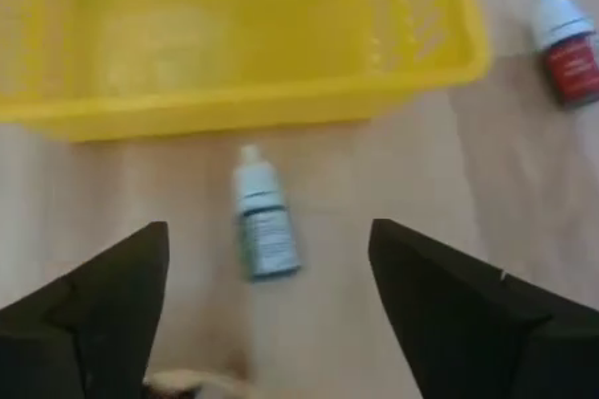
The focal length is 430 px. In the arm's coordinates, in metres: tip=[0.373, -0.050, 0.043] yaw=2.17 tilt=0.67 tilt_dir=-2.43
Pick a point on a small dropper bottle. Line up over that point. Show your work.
Small dropper bottle: pixel (265, 216)
Going straight down, the gripper lands at: (277, 258)
Offset right in the picture ≈ -0.004 m
Offset up in the picture ≈ 0.015 m
Picture right, in the arm's axes = (cos(yaw), sin(yaw)) = (cos(2.17), sin(2.17)) = (-0.564, 0.826)
Picture up, in the arm's axes = (-sin(yaw), cos(yaw)) = (-0.826, -0.564)
Move = offset right × picture right + offset up × picture up = -0.004 × (-0.564, 0.826) + 0.015 × (-0.826, -0.564) = (-0.010, -0.012) m
New position = tip + move = (0.373, -0.050) + (-0.010, -0.012) = (0.363, -0.062) m
Length of the move = √((-0.010)² + (-0.012)²) = 0.016 m
Already lined up (within 0.02 m)? 0.016 < 0.02, so yes
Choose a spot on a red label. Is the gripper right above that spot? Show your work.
Red label: pixel (575, 52)
Going straight down, the gripper lands at: (277, 258)
Offset right in the picture ≈ 0.111 m
Offset up in the picture ≈ 0.071 m
Picture right, in the arm's axes = (cos(yaw), sin(yaw)) = (cos(2.17), sin(2.17)) = (-0.564, 0.826)
Picture up, in the arm's axes = (-sin(yaw), cos(yaw)) = (-0.826, -0.564)
Move = offset right × picture right + offset up × picture up = 0.111 × (-0.564, 0.826) + 0.071 × (-0.826, -0.564) = (-0.121, 0.052) m
New position = tip + move = (0.373, -0.050) + (-0.121, 0.052) = (0.252, 0.002) m
Length of the move = √((-0.121)² + 0.052²) = 0.132 m
Lined up (within 0.02 m)? 0.132 ≥ 0.02, so no
